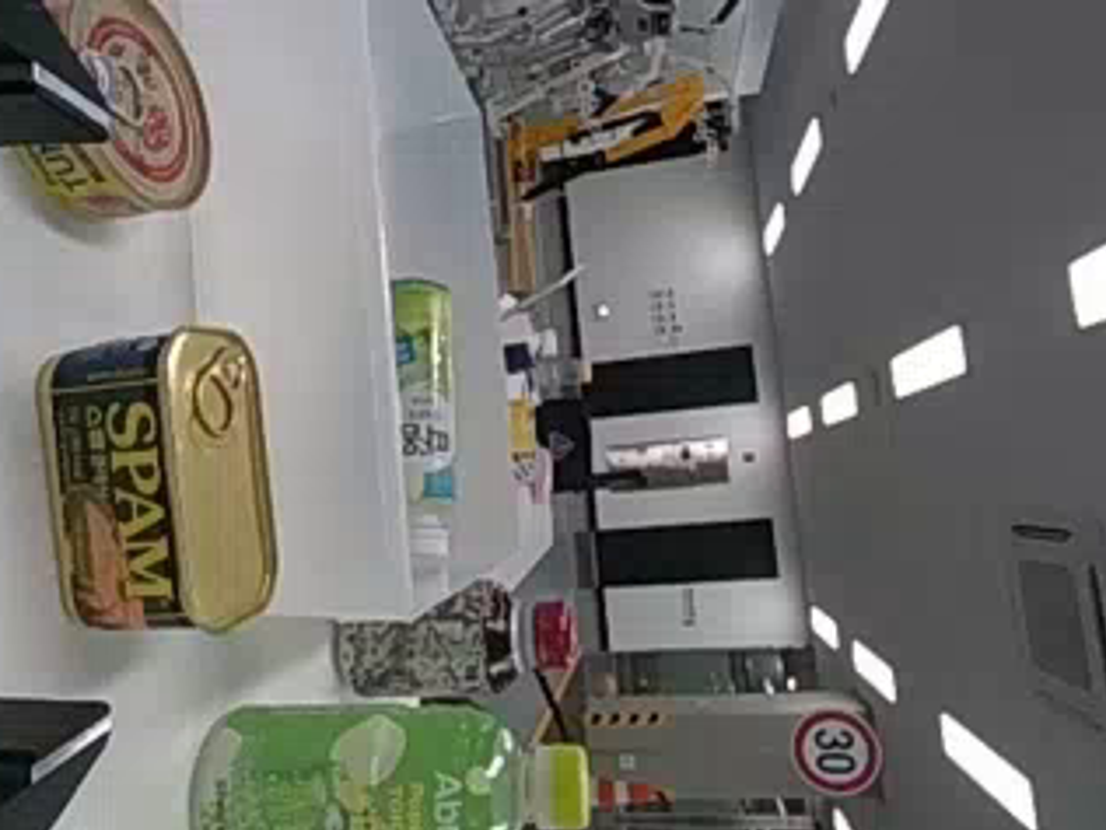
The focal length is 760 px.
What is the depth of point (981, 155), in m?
3.810
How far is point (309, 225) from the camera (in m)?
0.326
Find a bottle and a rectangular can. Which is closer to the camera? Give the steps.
Bottle: pixel (313, 772), depth ≈ 29.6 cm
Rectangular can: pixel (148, 400), depth ≈ 24.0 cm
Depths: 24.0 < 29.6
Closer: rectangular can
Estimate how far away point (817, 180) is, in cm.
669.1
